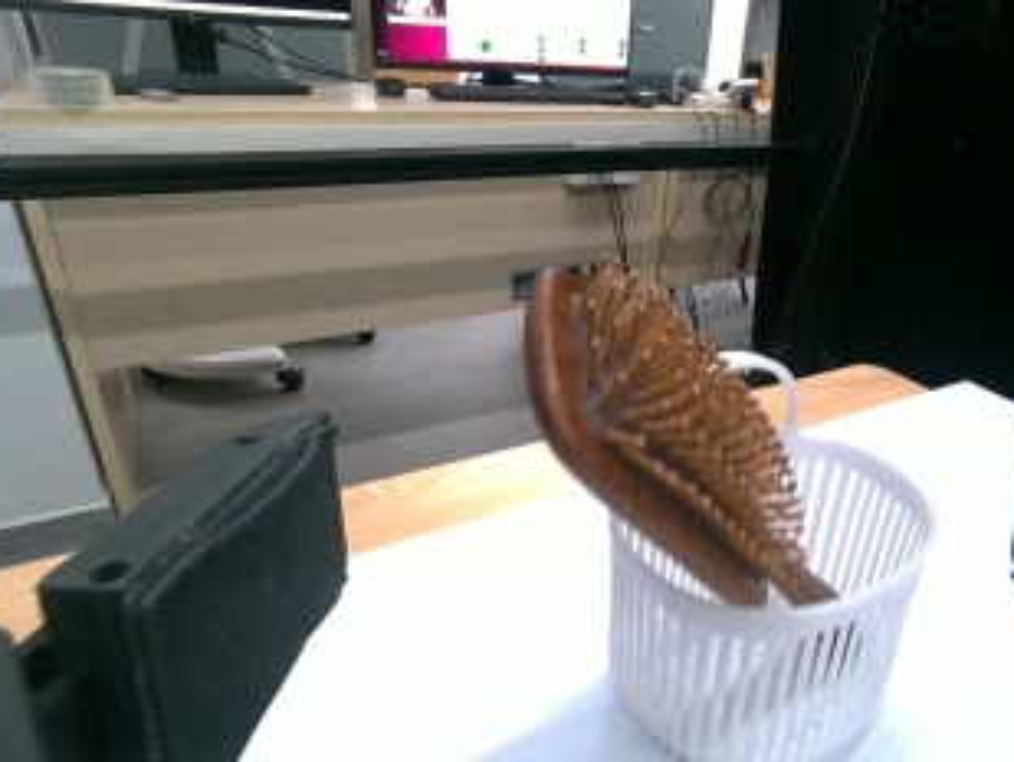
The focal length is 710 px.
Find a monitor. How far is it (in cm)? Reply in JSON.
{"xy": [497, 41], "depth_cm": 162.3}
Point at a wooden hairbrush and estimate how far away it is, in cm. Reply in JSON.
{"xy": [661, 435], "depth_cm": 19.8}
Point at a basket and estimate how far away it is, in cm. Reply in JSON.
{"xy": [746, 681], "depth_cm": 24.9}
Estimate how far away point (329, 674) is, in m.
0.313
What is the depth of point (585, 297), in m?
0.206
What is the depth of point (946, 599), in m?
0.379
